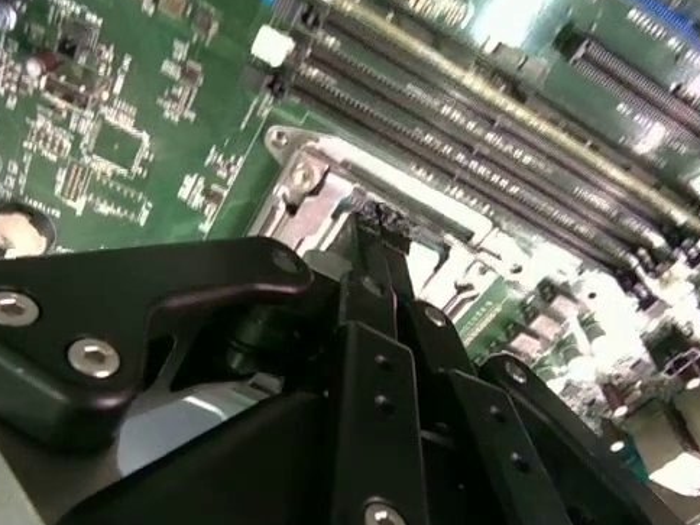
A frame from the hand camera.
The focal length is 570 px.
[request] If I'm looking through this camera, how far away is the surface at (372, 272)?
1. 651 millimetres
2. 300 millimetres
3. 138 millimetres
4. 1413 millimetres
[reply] 3
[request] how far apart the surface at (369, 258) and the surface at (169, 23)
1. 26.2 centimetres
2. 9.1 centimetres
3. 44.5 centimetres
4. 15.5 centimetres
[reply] 2
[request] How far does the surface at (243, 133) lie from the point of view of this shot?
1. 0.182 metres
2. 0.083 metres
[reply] 1
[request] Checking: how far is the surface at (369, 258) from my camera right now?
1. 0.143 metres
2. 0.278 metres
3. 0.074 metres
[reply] 1
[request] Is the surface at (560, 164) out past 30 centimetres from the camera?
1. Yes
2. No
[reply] 2
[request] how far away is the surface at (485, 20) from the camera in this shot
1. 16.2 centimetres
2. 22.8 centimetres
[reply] 1
